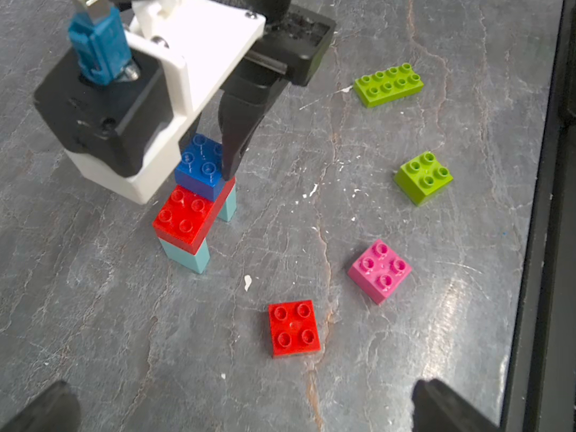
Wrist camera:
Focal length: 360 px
Which side edge, right or left, could the long lime green brick near (389, 84) reach only after the longer sideways trip? -> left
To make the centring error on the long lime green brick near (389, 84) worse, should the camera be rotated right or left? -> left
Scanning the photo from its left edge to its right, does the centre come after or before the pink brick near (378, 269)? -> before
Which of the image's two halves, left or right, should you print if you want the pink brick near (378, 269) in the print? -> right
